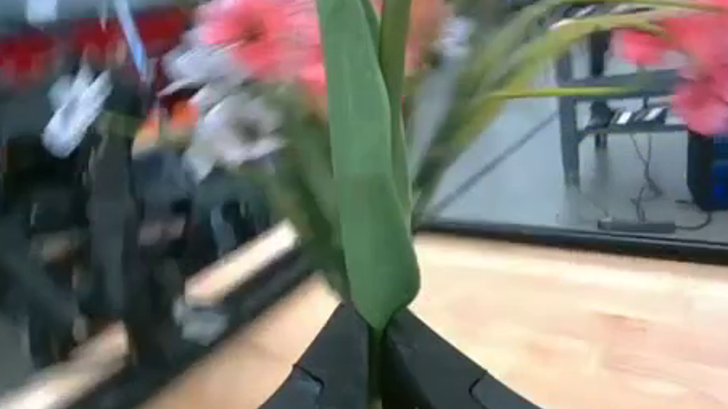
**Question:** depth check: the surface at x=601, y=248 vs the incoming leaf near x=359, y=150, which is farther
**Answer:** The surface at x=601, y=248

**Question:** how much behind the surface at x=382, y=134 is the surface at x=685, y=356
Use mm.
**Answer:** ~342 mm

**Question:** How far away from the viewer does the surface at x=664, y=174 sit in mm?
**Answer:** ~2697 mm

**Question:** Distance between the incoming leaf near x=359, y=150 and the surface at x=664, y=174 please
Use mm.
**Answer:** ~2999 mm

